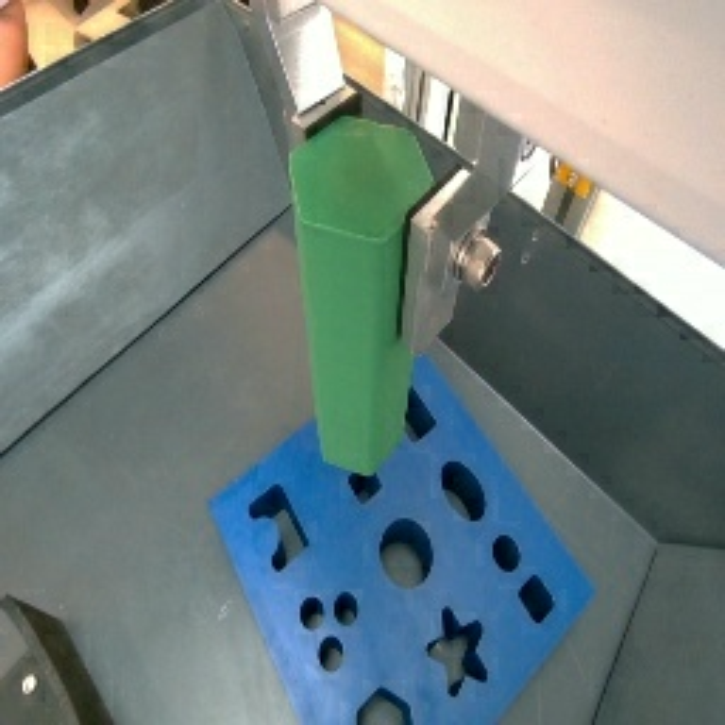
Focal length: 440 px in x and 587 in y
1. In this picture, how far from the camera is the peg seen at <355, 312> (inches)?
4.8in
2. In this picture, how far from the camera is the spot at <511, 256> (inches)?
15.9in
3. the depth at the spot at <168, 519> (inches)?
16.4in
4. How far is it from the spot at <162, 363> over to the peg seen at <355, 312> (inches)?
16.8in
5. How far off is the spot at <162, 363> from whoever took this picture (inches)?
19.3in
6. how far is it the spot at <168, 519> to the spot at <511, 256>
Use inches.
14.6in
